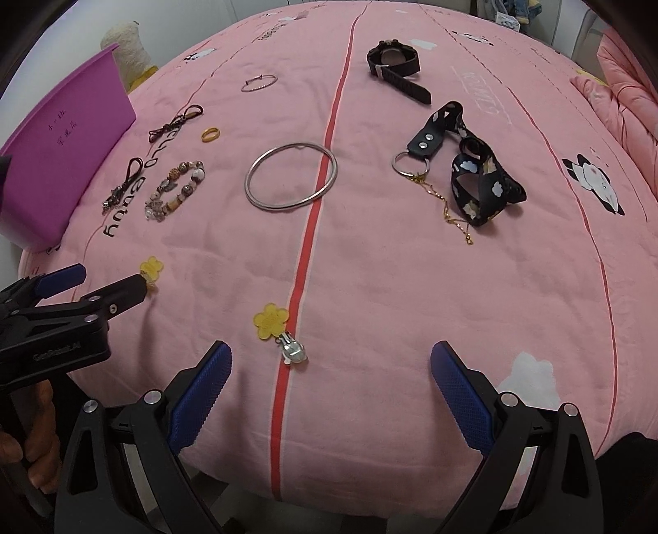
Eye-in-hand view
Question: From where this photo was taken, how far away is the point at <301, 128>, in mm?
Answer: The camera is 200 millimeters from the point at <301, 128>.

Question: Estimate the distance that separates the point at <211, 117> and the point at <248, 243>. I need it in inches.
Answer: I'd say 8.5 inches.

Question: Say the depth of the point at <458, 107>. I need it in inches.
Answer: About 5.9 inches.

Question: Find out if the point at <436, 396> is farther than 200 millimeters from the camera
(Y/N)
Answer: N

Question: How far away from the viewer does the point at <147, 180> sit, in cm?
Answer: Roughly 20.7 centimeters from the viewpoint.

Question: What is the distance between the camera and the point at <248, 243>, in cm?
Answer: The point at <248, 243> sits about 15.8 centimeters away.

